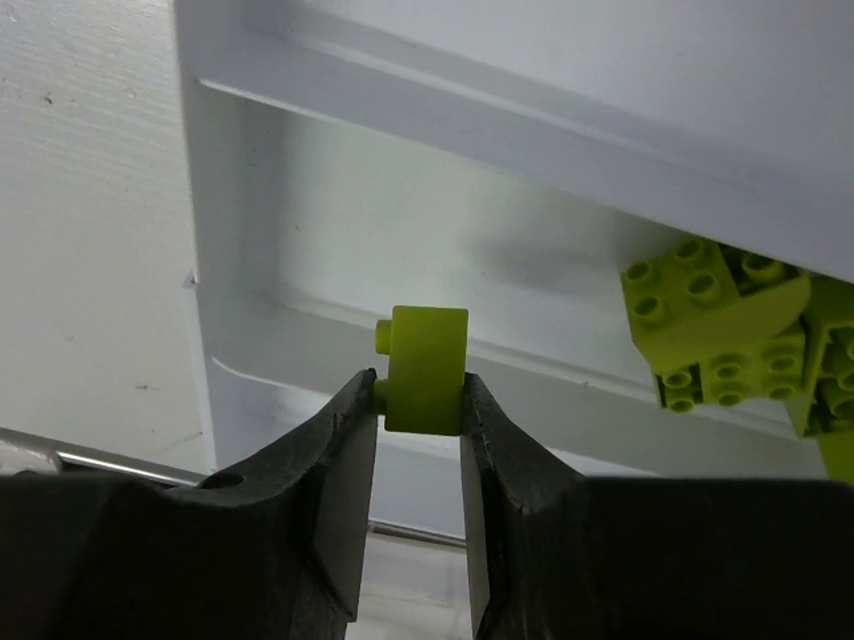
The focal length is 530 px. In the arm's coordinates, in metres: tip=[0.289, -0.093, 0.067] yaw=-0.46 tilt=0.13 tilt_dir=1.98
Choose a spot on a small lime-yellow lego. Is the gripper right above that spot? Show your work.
Small lime-yellow lego: at (424, 367)
Spot straight below the gripper: (419, 382)
Error right in the picture ≈ 0.003 m
Error up in the picture ≈ 0.013 m
Picture right, in the arm's axes = (cos(yaw), sin(yaw)) = (cos(-0.46), sin(-0.46)) = (0.896, -0.444)
Picture up, in the arm's axes = (-sin(yaw), cos(yaw)) = (0.444, 0.896)
Move = error right * picture right + error up * picture up = 0.003 * (0.896, -0.444) + 0.013 * (0.444, 0.896) = (0.008, 0.010) m
New position = tip + move = (0.289, -0.093) + (0.008, 0.010) = (0.297, -0.083) m
Length of the move = sqrt(0.008^2 + 0.010^2) = 0.013 m
Lined up (within 0.02 m)? 0.013 < 0.02, so yes
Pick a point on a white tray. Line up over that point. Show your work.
White tray: at (375, 227)
Spot straight below the gripper: (419, 382)
Error right in the picture ≈ -0.021 m
Error up in the picture ≈ 0.015 m
Picture right, in the arm's axes = (cos(yaw), sin(yaw)) = (cos(-0.46), sin(-0.46)) = (0.896, -0.444)
Picture up, in the arm's axes = (-sin(yaw), cos(yaw)) = (0.444, 0.896)
Move = error right * picture right + error up * picture up = -0.021 * (0.896, -0.444) + 0.015 * (0.444, 0.896) = (-0.012, 0.023) m
New position = tip + move = (0.289, -0.093) + (-0.012, 0.023) = (0.277, -0.070) m
Length of the move = sqrt((-0.012)^2 + 0.023^2) = 0.026 m
Lined up before moving (within 0.02 m)? 0.026 >= 0.02, so no
